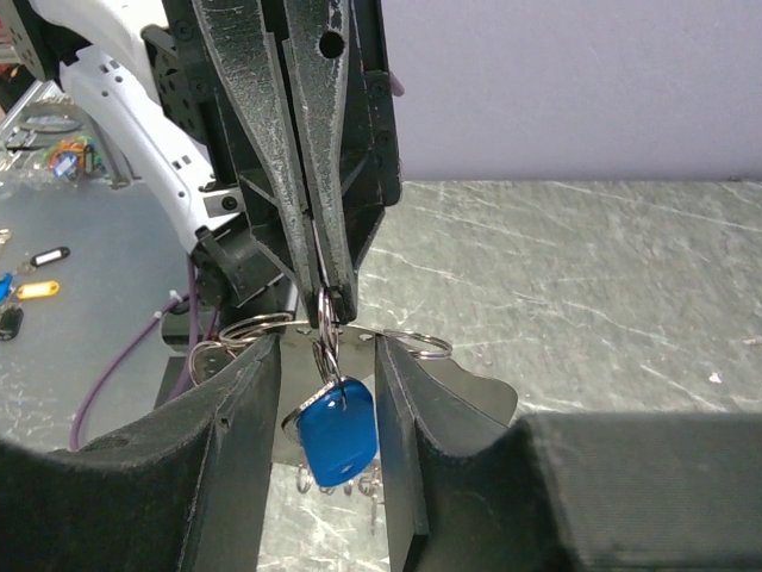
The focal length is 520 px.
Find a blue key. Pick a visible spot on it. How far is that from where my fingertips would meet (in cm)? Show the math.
Where the fingertips would meet: at (328, 348), depth: about 14.9 cm
Blue key: at (337, 431), depth: about 13.7 cm
Forward = object depth - fingertip depth = 13.7 - 14.9 = -1.2 cm
Right of the fingertips: about 0.3 cm
Down from the fingertips: about 2.1 cm
Straight-line distance = sqrt(forward^2 + right^2 + down^2) = sqrt((-1.2)^2 + 0.3^2 + 2.1^2) = 2.4 cm
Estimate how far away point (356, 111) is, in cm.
17.9
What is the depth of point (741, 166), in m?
0.741
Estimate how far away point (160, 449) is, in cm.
7.0
